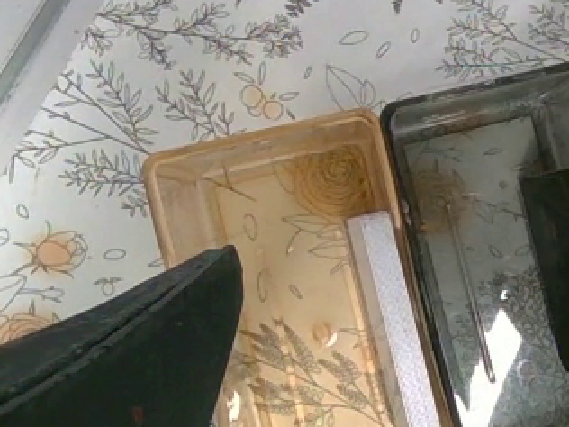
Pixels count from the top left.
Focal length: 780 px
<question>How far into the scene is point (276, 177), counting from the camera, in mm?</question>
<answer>335 millimetres</answer>
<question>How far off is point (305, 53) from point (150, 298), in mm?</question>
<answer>230 millimetres</answer>
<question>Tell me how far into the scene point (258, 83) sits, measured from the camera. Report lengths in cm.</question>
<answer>33.7 centimetres</answer>
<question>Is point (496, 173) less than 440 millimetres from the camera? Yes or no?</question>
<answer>yes</answer>
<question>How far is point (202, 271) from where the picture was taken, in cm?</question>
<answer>13.4 centimetres</answer>
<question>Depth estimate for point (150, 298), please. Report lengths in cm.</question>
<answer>12.0 centimetres</answer>
